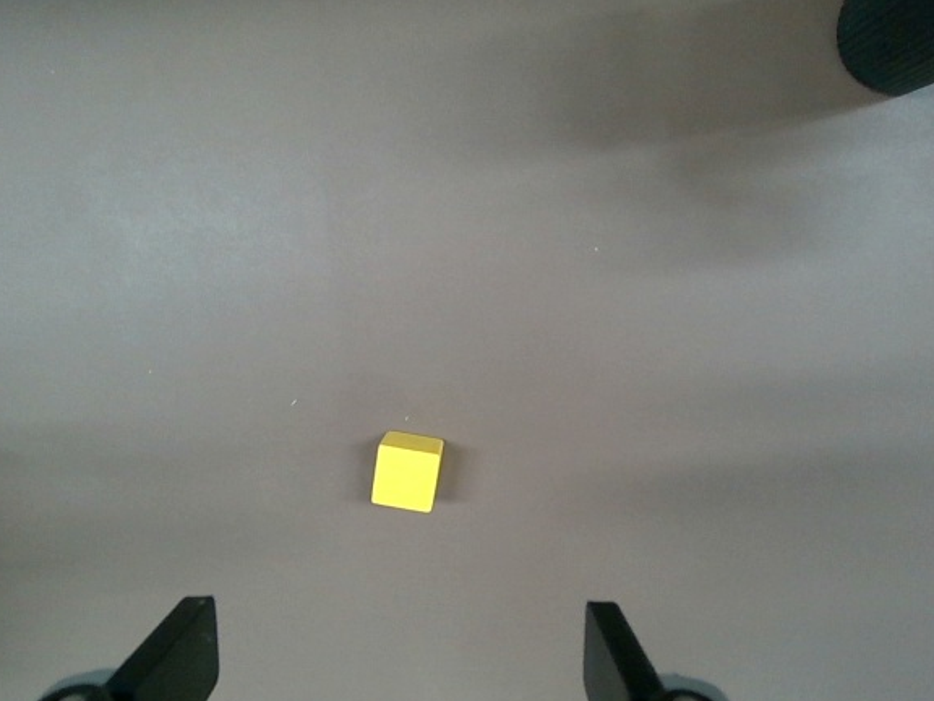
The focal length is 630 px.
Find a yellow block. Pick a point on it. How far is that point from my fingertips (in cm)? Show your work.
Where the fingertips would meet: pixel (406, 617), depth ≈ 16.4 cm
Yellow block: pixel (406, 458), depth ≈ 49.5 cm
Forward = object depth − fingertip depth = 49.5 − 16.4 = 33.1 cm
Right of the fingertips ≈ -2.2 cm
Down from the fingertips ≈ -0.5 cm
Straight-line distance = √(forward² + right² + down²) = √(33.1² + (-2.2)² + (-0.5)²) = 33.2 cm
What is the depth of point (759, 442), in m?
0.518
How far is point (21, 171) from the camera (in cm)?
52.6
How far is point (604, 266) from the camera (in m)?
0.504
